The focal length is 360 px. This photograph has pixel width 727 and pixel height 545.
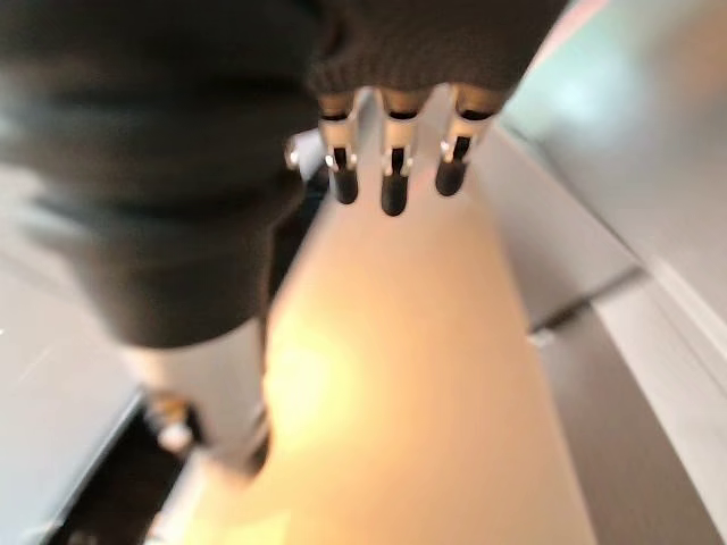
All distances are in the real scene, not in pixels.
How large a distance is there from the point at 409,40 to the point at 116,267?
0.225 feet

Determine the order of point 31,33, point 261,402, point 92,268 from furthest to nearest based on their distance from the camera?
1. point 261,402
2. point 92,268
3. point 31,33

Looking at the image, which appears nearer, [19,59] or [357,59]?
[19,59]

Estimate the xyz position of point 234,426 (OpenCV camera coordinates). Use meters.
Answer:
(-0.038, 0.047, 0.124)

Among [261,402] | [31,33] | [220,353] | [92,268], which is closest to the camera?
[31,33]

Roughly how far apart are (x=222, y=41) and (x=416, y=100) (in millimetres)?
104

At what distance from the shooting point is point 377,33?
0.205 ft

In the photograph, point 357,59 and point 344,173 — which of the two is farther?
point 344,173

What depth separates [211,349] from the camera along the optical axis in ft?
0.299

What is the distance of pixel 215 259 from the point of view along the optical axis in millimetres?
72

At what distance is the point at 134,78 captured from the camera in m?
0.045

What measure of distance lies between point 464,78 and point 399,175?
92 millimetres

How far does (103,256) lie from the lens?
65mm

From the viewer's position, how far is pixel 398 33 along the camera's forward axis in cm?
6.4

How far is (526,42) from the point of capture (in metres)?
0.073

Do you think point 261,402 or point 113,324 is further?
point 261,402

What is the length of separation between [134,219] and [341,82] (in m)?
0.047

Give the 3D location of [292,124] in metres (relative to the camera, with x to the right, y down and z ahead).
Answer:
(-0.009, -0.029, 0.063)

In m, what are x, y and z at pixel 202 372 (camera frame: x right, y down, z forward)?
(-0.038, 0.022, 0.096)

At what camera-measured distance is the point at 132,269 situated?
0.068 metres

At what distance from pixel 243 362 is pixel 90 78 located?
0.075 m

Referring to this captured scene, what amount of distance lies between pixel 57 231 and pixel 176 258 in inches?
0.74

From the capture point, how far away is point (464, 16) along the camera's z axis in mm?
66
